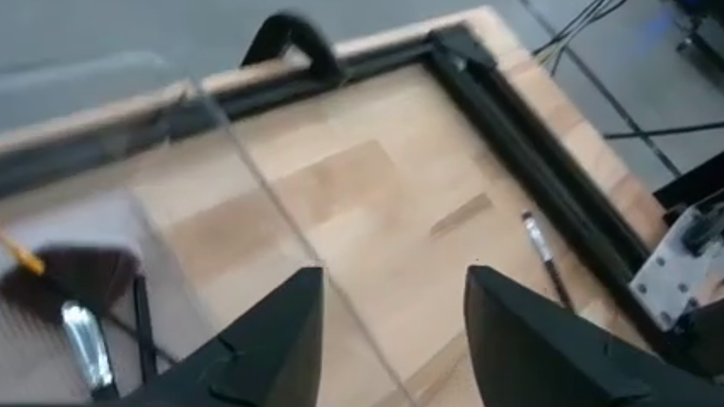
What distance separates point (62, 331) from the camera? Reply in plain English.
Somewhere near 10.8 inches.

Is point (493, 147) at less than 30 inches from the camera? Return a boolean.
True

Using depth, how far is point (48, 174) from point (428, 70)? Reply in plain English.
Around 14.1 inches.

What's the distance to point (428, 70) from the camera position? Reply in plain English.
Its depth is about 21.4 inches.

Can you measure point (564, 12) to point (19, 67)? Reply in plain English.
About 100.6 inches, straight-line.

am i right that point (48, 174) is further from camera than point (244, 145)
Return a boolean.
False

From the camera's point of view, which is nearer: point (19, 67) or point (564, 12)? Reply in plain English.
Looks like point (19, 67).

